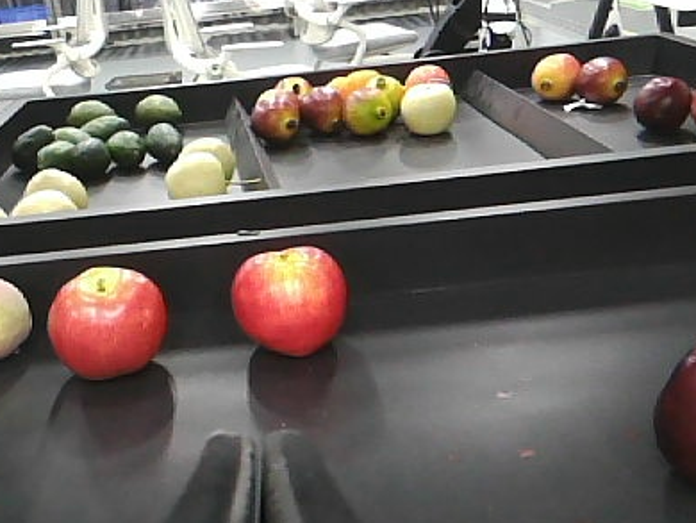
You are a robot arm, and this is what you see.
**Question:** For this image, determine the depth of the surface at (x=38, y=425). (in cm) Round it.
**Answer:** around 67 cm

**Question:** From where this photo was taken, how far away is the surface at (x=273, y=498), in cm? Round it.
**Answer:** around 10 cm

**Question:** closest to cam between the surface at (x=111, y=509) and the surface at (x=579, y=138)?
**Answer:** the surface at (x=111, y=509)

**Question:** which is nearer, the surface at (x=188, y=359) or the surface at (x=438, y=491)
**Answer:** the surface at (x=438, y=491)

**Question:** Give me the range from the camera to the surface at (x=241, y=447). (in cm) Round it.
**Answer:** around 11 cm

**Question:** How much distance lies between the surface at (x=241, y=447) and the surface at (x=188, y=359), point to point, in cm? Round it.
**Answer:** around 67 cm

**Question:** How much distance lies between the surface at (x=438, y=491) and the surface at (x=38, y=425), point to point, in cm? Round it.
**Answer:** around 32 cm

